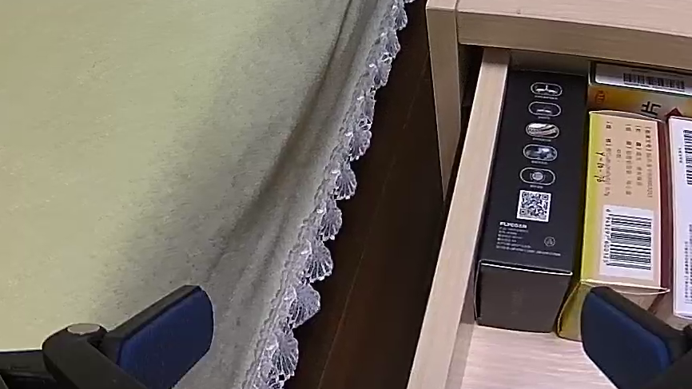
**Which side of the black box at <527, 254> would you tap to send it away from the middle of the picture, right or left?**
Left

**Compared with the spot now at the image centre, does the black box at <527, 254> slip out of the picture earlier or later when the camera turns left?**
Earlier

